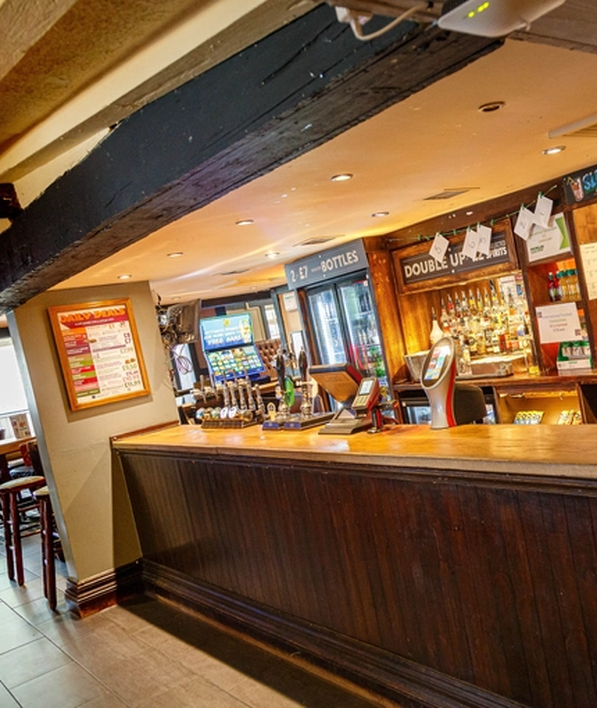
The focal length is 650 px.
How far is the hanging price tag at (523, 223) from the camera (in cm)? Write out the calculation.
Edges: (529, 209), (520, 238)
True size ≈ 20.4 cm
Apparent size = sqrt((529 - 520)^2 + (238 - 209)^2) = 30 px
Depth = focal length * true size / apparent size = 650 * 20.4 / 30 = 442.0 cm
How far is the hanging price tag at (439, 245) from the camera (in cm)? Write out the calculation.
Edges: (444, 236), (434, 260)
True size ≈ 20.3 cm
Apparent size = sqrt((444 - 434)^2 + (260 - 236)^2) = 26 px
Depth = focal length * true size / apparent size = 650 * 20.3 / 26 = 507.5 cm
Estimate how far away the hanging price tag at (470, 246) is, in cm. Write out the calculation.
Edges: (473, 229), (468, 257)
True size ≈ 21.4 cm
Apparent size = sqrt((473 - 468)^2 + (257 - 229)^2) = 28 px
Depth = focal length * true size / apparent size = 650 * 21.4 / 28 = 496.8 cm
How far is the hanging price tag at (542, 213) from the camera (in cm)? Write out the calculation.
Edges: (546, 197), (539, 226)
True size ≈ 20.4 cm
Apparent size = sqrt((546 - 539)^2 + (226 - 197)^2) = 30 px
Depth = focal length * true size / apparent size = 650 * 20.4 / 30 = 442.0 cm
